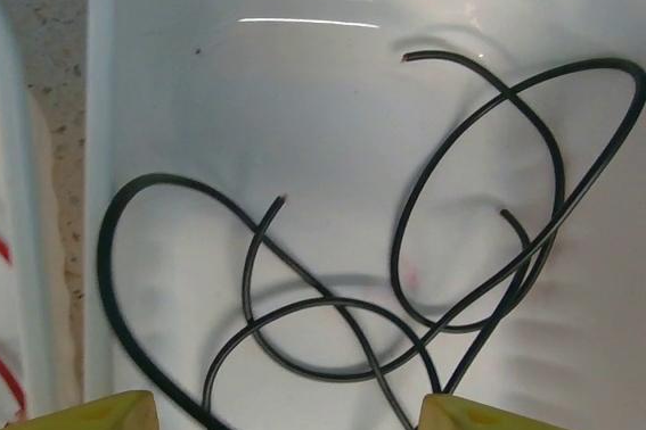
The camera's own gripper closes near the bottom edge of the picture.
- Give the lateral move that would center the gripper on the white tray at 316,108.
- Right by 1.0cm
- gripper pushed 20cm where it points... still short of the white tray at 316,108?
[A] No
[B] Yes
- A
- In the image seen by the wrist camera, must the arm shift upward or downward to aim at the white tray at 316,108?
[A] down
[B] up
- B
